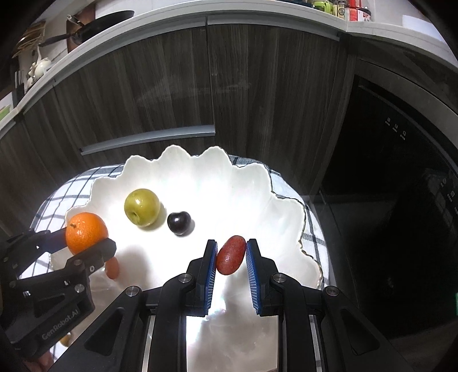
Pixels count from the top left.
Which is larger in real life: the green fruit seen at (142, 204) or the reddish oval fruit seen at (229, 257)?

green fruit

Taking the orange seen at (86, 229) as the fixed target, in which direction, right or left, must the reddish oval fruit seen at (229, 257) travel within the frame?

left

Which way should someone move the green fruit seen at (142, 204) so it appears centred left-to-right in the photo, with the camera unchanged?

right

